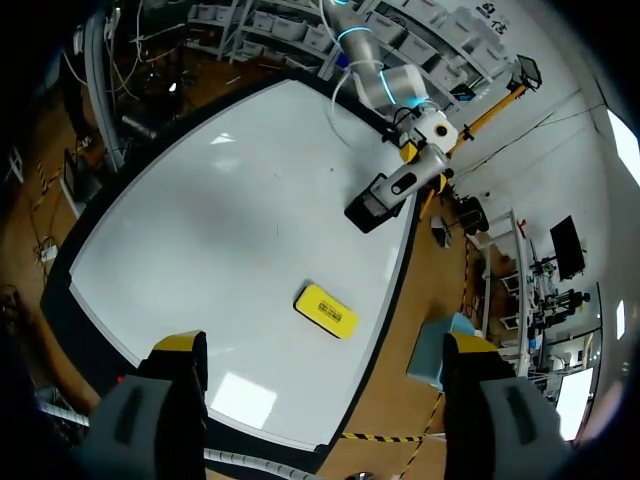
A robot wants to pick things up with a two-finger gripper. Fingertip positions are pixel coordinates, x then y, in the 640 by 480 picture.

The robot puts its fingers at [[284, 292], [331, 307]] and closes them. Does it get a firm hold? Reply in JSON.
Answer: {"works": false, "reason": "finger_hits_object"}

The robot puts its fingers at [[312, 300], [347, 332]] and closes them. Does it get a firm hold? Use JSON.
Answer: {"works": false, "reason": "finger_hits_object"}

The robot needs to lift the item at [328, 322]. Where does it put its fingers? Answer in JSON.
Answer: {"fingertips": [[313, 331], [335, 296]]}

